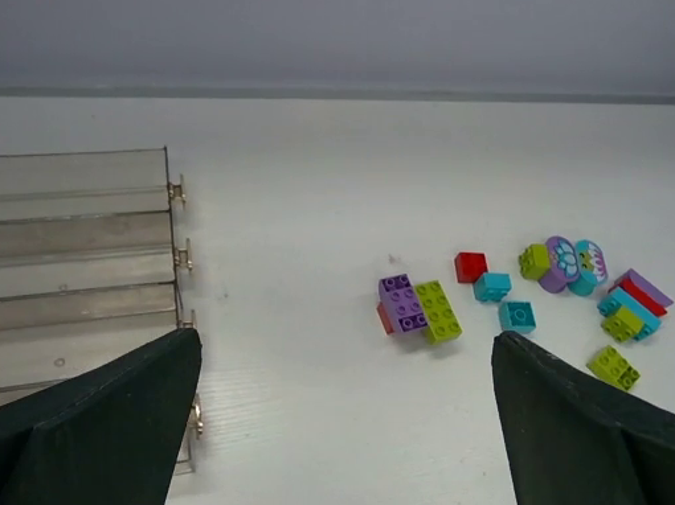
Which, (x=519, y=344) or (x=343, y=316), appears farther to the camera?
(x=343, y=316)

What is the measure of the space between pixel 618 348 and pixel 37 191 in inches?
26.37

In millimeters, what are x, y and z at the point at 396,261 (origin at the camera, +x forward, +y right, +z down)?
(593, 68, 10)

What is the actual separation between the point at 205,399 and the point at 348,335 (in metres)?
0.15

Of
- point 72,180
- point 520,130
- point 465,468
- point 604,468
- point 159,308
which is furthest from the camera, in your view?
point 520,130

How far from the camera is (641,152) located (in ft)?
2.51

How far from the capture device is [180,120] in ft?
2.13

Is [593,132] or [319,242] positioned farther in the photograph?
[593,132]

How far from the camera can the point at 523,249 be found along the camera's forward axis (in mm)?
633

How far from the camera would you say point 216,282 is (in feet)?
1.78

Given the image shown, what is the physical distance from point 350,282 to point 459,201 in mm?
192

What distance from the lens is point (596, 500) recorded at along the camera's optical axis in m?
0.08

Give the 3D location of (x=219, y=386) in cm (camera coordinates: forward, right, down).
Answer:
(48.8, -11.2, 12.7)

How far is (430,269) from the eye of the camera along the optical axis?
595 mm

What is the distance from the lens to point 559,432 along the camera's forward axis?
94 millimetres

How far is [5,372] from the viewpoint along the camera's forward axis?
465 mm

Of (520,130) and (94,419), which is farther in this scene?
(520,130)

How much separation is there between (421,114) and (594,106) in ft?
0.98

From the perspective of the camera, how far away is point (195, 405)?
1.541 feet

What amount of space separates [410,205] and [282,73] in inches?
10.01

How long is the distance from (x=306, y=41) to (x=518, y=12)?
284mm

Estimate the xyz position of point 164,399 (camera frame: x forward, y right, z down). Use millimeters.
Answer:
(124, -42, 36)

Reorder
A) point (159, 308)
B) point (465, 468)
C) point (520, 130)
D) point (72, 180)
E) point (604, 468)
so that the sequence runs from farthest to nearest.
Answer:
point (520, 130)
point (72, 180)
point (159, 308)
point (465, 468)
point (604, 468)
